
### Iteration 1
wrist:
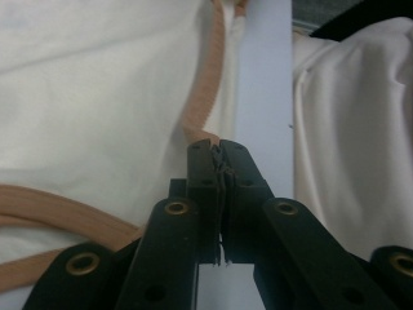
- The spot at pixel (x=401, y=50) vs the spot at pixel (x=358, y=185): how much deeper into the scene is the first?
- 4.0 centimeters
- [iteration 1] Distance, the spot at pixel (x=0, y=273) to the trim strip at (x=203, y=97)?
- 12.4 centimeters

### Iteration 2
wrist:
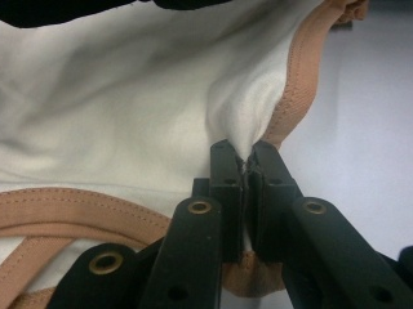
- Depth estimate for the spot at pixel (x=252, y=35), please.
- 14.5 centimeters
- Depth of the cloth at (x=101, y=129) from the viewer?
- 12.7 centimeters

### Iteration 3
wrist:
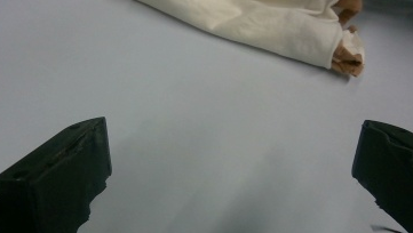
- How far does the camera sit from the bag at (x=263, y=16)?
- 22.8 centimeters
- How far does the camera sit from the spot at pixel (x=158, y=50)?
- 21.4 centimeters
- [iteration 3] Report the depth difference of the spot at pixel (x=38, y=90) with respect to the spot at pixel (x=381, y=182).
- 10.4 centimeters
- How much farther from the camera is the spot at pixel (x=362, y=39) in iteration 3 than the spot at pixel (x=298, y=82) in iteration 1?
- 3.8 centimeters
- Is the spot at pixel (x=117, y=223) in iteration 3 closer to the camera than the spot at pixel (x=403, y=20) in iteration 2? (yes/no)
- yes
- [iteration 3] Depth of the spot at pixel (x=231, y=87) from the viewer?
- 19.5 centimeters
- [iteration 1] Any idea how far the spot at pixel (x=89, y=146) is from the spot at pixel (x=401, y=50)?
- 21.6 centimeters
